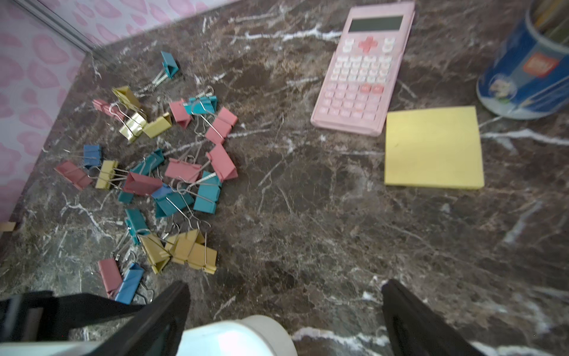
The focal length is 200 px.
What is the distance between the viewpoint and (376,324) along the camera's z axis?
0.180 m

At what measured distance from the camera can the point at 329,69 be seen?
0.839 feet

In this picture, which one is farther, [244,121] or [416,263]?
[244,121]

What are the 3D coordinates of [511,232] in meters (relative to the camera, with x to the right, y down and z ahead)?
(0.190, 0.042, 0.165)

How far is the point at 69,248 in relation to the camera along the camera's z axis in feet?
1.219

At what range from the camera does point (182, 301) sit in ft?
0.299

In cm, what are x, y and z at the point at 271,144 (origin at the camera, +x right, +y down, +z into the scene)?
(-1.4, -4.4, 27.4)

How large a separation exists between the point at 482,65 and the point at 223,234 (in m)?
0.341

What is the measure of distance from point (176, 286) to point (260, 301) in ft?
0.526

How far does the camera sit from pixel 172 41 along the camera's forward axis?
44.5 centimetres

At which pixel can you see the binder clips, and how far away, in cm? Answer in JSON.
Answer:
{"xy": [182, 169], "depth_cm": 29.0}

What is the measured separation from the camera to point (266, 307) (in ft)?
0.714

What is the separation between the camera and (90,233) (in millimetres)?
363

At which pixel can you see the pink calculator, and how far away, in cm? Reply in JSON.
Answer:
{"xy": [363, 70], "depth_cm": 23.3}

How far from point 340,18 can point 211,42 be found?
9.72 inches

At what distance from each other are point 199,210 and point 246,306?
0.410 ft

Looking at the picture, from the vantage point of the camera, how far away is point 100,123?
0.459 metres

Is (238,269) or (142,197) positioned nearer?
(238,269)

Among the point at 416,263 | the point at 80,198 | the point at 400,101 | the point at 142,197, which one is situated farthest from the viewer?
the point at 80,198
